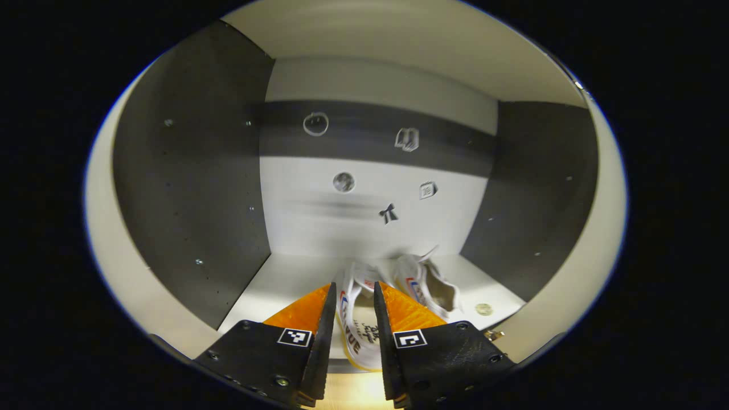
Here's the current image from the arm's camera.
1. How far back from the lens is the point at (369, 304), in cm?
Around 23.2 centimetres
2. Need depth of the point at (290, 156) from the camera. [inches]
Around 11.2 inches
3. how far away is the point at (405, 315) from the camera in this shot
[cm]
Around 8.8 centimetres
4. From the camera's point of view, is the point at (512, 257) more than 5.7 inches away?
Yes
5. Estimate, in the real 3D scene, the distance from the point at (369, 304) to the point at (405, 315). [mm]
Around 170 millimetres
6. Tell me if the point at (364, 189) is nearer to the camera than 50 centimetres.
Yes
